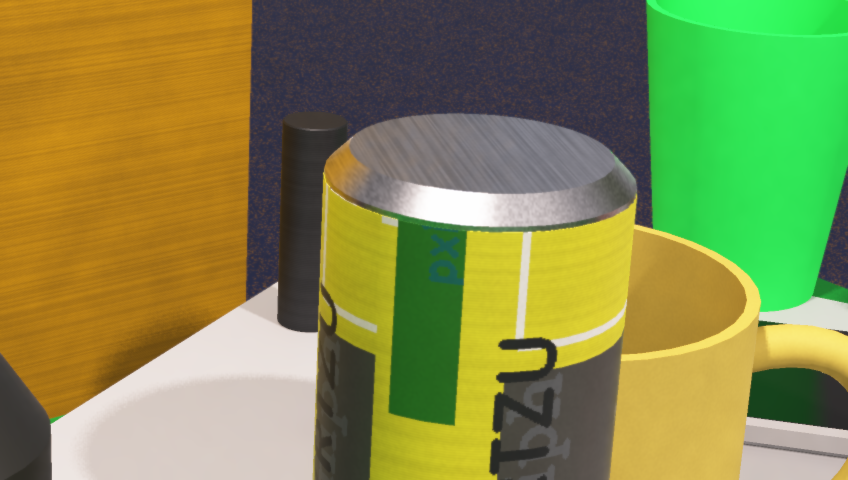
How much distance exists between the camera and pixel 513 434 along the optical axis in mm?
306

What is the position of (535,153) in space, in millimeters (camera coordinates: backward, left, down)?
(-316, -19, -15)

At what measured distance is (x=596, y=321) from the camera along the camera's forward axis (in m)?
0.307

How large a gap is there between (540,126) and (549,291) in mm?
44

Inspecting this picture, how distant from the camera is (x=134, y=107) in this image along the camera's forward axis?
34.71 inches

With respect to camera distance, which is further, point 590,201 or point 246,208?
point 246,208

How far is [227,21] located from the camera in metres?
0.902

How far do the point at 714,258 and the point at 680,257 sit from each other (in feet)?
0.039

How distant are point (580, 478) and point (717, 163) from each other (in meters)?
0.295

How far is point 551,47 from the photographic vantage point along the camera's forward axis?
4.463 m

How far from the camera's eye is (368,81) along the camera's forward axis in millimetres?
4088

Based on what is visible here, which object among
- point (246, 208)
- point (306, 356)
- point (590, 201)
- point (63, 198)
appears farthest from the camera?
point (246, 208)

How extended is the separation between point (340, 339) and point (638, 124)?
3.609 meters

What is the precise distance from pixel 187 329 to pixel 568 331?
2.150 ft

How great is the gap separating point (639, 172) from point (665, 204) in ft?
9.760

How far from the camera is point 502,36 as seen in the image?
14.899 ft

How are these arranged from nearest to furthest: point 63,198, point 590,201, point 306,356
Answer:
point 590,201 < point 306,356 < point 63,198

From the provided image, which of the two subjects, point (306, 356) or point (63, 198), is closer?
point (306, 356)

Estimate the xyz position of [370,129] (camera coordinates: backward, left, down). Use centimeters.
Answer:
(-32.4, 0.9, -1.9)

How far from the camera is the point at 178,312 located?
0.935 metres

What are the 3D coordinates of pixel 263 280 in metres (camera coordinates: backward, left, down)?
(-2.942, 0.253, 0.064)

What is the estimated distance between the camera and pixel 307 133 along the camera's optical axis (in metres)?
0.558
